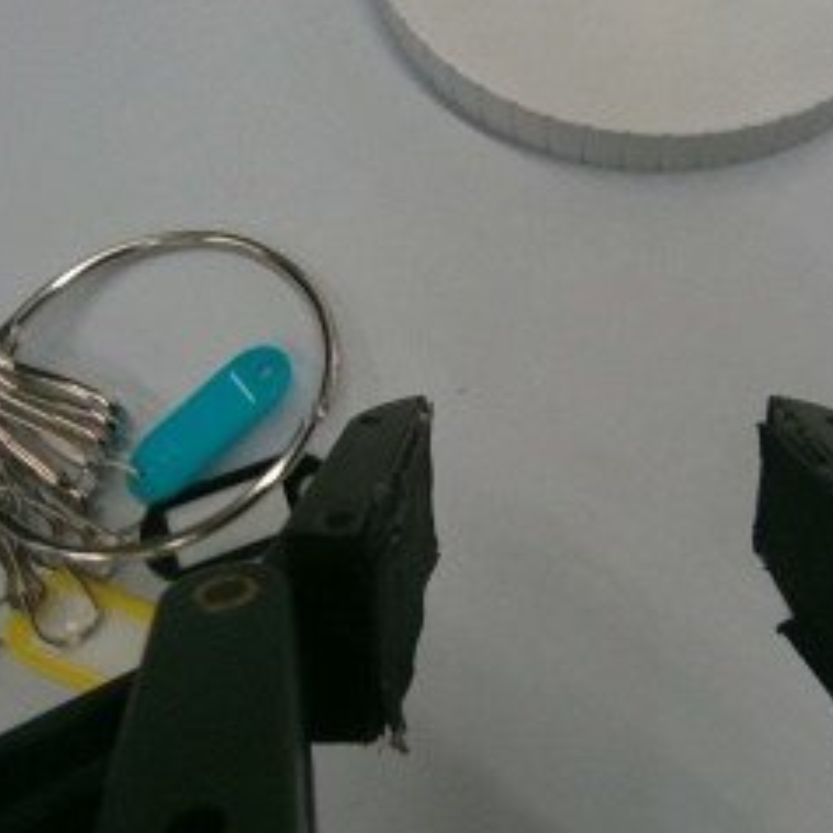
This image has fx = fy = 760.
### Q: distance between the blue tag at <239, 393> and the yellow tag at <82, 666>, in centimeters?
7.1 cm

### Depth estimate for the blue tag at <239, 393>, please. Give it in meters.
0.184 m

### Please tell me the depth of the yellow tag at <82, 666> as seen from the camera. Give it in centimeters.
17.3 cm

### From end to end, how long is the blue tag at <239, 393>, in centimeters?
4.7 cm

